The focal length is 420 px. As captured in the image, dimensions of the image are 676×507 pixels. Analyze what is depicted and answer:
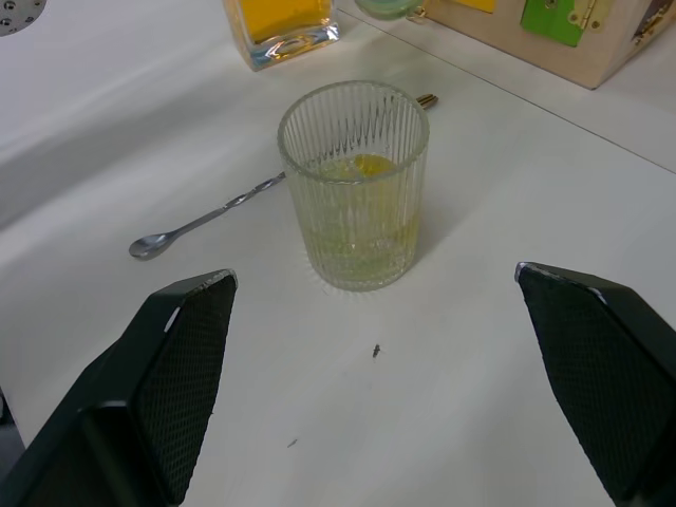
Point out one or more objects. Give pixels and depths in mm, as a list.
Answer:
- square bottle (280, 18): 354 mm

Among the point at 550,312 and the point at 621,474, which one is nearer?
the point at 621,474

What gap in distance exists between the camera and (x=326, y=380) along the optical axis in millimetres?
216

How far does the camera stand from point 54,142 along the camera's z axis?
0.342 m

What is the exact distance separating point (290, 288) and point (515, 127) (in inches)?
8.08

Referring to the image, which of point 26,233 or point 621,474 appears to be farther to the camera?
point 26,233

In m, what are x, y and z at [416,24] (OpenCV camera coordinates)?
(0.077, -0.218, 0.397)

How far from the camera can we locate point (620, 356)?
0.067 metres

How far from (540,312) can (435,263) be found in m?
0.156

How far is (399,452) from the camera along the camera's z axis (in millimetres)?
194

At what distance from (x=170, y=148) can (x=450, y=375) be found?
0.265 m

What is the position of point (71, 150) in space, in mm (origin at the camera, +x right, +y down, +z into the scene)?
(-216, -82, 335)

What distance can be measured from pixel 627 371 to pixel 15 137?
443 mm

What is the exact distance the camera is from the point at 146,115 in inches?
13.93

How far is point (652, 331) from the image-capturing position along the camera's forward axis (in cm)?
6.5

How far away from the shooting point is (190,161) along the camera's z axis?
31.7 cm

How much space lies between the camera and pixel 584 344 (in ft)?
0.251

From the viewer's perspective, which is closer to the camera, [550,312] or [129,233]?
[550,312]
